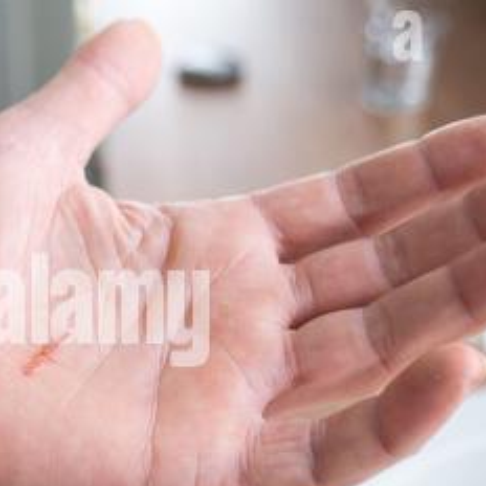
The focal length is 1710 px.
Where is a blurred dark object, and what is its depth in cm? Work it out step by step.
Location: (210, 68)
Edges: (179, 65), (239, 68)
Apparent span = √((239 − 179)² + (68 − 65)²) = 60 px
Physical span ≈ 6.0 cm
Depth = focal length × physical span / apparent span = 1710 × 6.0 / 60 = 171.0 cm
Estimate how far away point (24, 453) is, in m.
1.161
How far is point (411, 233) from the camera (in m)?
1.210
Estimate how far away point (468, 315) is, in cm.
114.1
